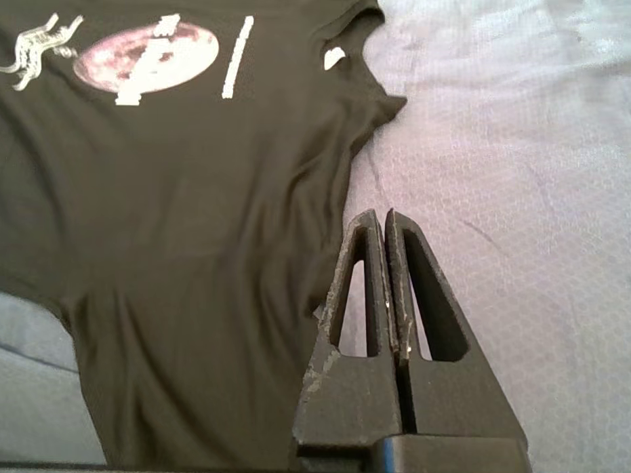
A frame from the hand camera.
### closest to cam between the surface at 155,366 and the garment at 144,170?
The surface at 155,366.

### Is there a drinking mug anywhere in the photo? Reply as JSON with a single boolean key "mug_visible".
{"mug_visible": false}

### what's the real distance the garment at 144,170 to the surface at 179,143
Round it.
Approx. 3 centimetres.

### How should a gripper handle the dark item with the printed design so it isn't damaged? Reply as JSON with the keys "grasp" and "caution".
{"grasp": "pinch a fold or edge of the fabric and lift slowly", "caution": "avoid snagging or overstretching the cloth, and avoid scraping the print"}

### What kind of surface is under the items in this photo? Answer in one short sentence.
The surface is covered with a pale, lightly patterned cloth.

